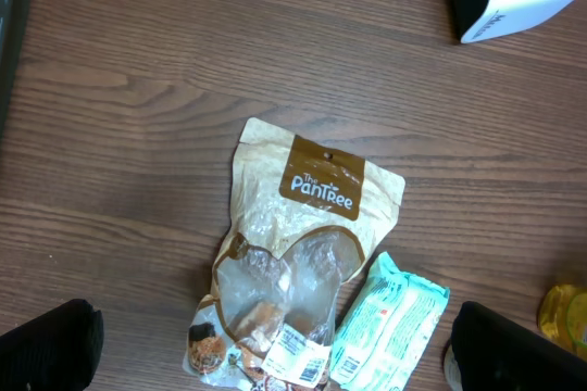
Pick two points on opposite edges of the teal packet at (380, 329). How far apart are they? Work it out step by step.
Physical span ≈ 7.4 cm
Edge pixels: (348, 312), (422, 351)
Span in pixels = sqrt((422 - 348)^2 + (351 - 312)^2) = 84 px
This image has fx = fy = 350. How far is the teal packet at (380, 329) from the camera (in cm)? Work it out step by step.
Distance = focal length * physical span / span in pixels = 350 * 7.4 / 84 = 30.8 cm
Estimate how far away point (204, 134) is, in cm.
31.0
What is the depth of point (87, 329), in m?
0.091
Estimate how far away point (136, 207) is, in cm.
30.6
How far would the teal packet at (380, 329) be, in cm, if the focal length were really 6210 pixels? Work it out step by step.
Distance = focal length * physical span / span in pixels = 6210 * 7.4 / 84 = 547.1 cm
